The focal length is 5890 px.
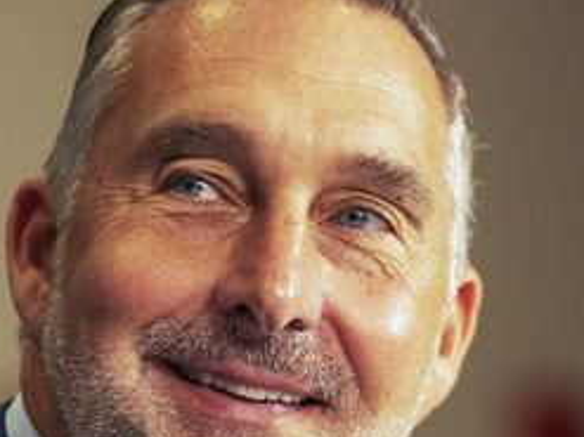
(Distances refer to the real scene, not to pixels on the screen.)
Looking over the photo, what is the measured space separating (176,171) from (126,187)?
8 cm

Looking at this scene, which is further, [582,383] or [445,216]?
[582,383]

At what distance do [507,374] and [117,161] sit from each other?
8781 millimetres

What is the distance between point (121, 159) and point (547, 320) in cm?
908

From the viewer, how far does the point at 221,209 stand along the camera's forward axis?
190 inches

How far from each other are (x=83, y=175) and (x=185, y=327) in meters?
0.30

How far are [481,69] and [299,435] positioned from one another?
9016mm

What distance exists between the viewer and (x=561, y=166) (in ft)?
46.6

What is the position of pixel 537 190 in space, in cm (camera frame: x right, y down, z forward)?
(59, -7, 1408)

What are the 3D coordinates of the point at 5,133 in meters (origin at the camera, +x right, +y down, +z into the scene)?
(-0.55, -0.17, 11.41)

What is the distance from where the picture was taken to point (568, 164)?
14264 millimetres

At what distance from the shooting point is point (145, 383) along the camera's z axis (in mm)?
4793

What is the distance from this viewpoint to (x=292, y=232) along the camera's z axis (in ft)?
15.7

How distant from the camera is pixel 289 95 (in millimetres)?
4903

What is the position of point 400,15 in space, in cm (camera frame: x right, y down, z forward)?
(9, -18, 513)

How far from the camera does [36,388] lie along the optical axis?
16.6 feet

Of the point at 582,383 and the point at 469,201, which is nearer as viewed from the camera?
the point at 469,201

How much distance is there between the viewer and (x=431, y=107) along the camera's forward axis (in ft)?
16.8

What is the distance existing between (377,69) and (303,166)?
18 cm

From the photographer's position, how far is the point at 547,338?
1397 centimetres
